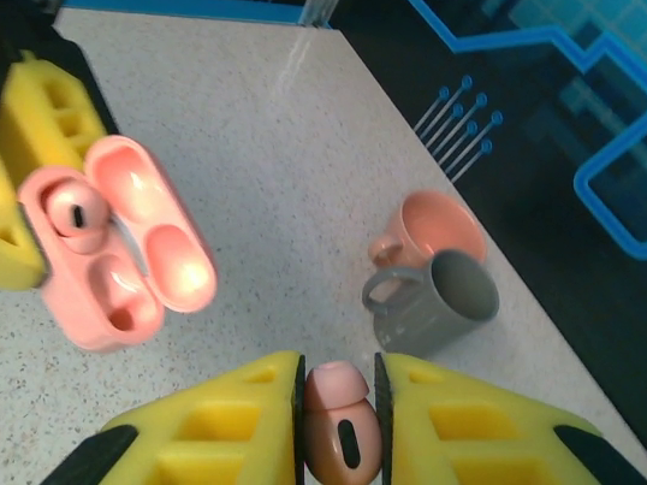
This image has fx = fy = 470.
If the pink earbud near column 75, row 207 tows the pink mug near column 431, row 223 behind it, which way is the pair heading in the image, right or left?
Left.

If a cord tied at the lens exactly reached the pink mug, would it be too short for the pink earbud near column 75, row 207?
No.

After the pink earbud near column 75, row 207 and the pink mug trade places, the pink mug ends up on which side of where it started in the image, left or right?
Left.

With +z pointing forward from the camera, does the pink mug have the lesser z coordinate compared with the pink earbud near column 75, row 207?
No.

